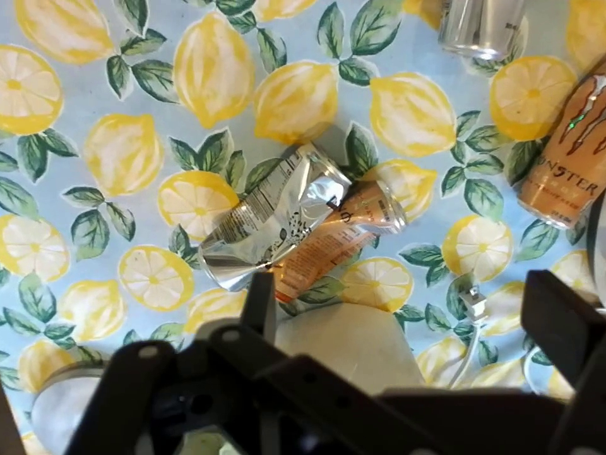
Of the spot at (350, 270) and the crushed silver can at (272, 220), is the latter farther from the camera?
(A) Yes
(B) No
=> B
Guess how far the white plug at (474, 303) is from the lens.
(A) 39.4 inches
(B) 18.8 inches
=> B
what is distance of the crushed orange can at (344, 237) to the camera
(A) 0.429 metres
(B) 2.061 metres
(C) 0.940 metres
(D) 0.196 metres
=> A
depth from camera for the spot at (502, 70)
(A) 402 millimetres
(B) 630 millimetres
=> A
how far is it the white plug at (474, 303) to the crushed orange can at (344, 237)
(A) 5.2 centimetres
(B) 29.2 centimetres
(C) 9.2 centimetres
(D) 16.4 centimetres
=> D
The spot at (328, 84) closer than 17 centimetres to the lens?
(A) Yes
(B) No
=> B
